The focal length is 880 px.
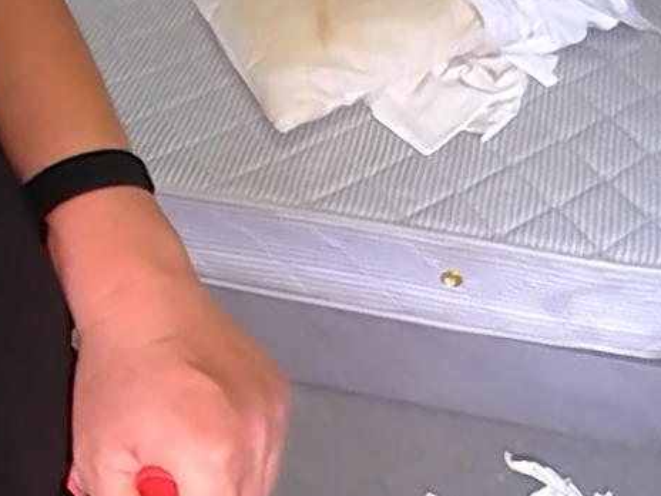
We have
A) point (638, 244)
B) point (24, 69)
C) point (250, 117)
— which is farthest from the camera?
point (250, 117)

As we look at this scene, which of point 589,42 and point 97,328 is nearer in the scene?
point 97,328

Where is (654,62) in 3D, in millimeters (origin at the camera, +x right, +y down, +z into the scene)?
(586, -336, 1571)

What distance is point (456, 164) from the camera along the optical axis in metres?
1.382

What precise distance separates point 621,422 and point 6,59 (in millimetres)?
1373

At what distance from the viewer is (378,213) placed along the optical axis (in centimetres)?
132.8

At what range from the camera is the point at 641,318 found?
4.340 feet

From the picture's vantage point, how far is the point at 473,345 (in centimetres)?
144.6

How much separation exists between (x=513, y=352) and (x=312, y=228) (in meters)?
0.387

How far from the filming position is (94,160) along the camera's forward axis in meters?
0.444

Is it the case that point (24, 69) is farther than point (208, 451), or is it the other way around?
point (24, 69)

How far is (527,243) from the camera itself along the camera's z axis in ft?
4.208

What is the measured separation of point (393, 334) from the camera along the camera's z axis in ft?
4.779

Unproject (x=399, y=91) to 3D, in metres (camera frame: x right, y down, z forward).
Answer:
(0.116, -0.261, 1.466)

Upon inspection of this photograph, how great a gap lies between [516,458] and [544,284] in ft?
1.196

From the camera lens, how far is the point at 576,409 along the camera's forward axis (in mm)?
1518

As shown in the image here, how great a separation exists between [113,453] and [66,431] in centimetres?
2.5

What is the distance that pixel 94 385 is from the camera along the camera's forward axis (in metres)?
0.407

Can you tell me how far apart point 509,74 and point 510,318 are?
0.427 metres

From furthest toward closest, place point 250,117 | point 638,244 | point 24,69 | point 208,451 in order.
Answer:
point 250,117
point 638,244
point 24,69
point 208,451

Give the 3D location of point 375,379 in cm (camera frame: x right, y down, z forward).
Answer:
(7.9, 23.2, 156.0)

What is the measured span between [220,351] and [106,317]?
2.20 inches
